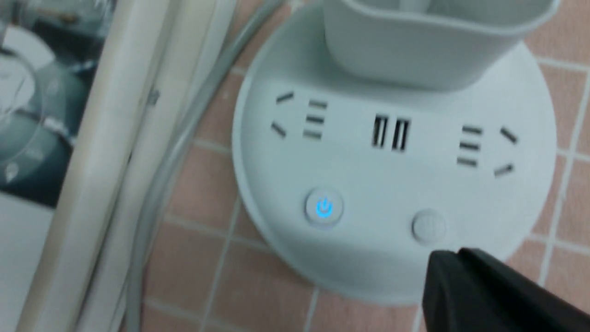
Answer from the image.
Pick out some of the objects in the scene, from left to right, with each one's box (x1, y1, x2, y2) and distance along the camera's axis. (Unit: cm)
- white plastic frame: [17, 0, 180, 332]; 18.3 cm
- white plastic frame: [76, 0, 236, 332]; 20.7 cm
- gray cable: [126, 0, 283, 332]; 20.3 cm
- white round electronic device: [232, 4, 556, 304]; 17.1 cm

